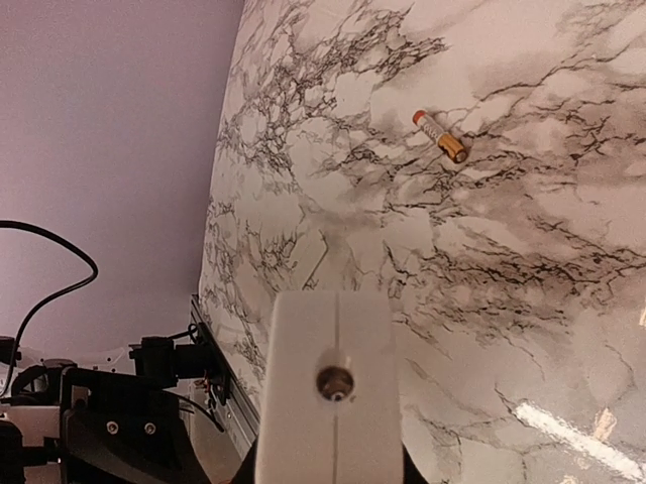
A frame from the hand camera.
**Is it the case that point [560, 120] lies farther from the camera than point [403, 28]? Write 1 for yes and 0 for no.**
0

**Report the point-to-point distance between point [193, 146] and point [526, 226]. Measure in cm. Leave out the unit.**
67.2

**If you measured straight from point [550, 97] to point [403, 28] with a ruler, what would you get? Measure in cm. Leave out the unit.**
13.0

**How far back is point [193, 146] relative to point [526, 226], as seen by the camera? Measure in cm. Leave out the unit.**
54.1

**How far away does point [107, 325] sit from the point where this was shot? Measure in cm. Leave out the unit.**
65.4

